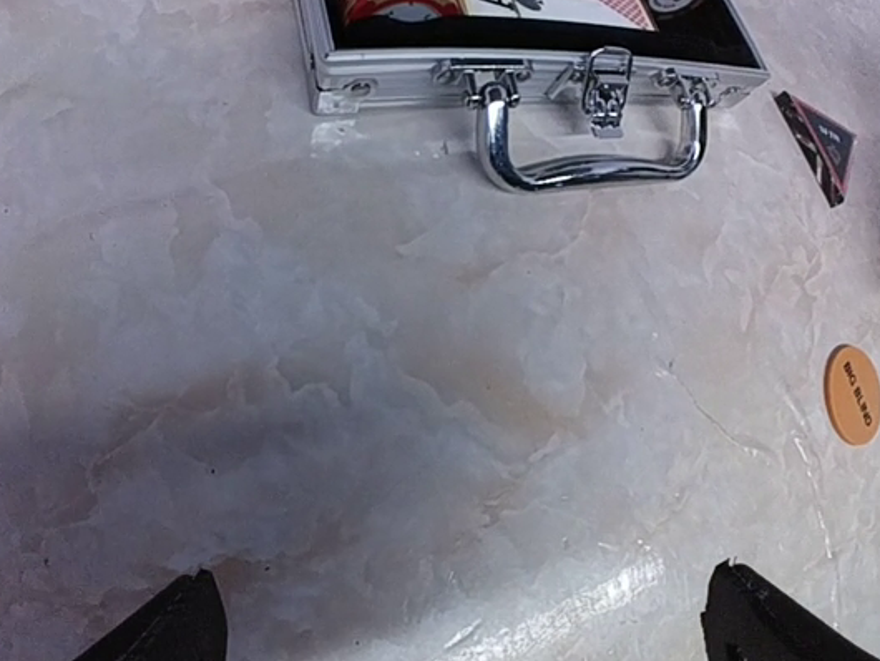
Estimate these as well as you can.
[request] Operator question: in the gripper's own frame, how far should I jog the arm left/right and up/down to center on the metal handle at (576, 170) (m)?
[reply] 0.043 to the right, 0.046 up
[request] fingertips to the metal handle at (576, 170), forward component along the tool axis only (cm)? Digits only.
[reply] 14.4
